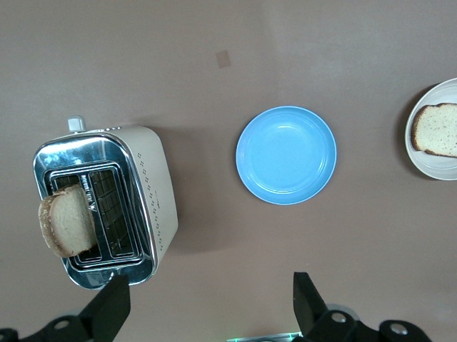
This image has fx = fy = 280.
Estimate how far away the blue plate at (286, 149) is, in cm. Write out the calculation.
Physical span: about 19.8 cm
Edges: (235, 155), (335, 155)
Apparent span = 335 - 235 = 100 px
Distance from the camera = focal length * physical span / apparent span = 280 * 19.8 / 100 = 55.4 cm
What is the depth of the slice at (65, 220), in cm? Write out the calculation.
Physical span: about 9.7 cm
Edges: (56, 191), (76, 254)
Apparent span = sqrt((76 - 56)^2 + (254 - 191)^2) = 66 px
Distance from the camera = focal length * physical span / apparent span = 280 * 9.7 / 66 = 41.2 cm
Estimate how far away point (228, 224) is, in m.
0.61
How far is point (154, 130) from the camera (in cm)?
56.4
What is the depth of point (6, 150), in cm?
58.0
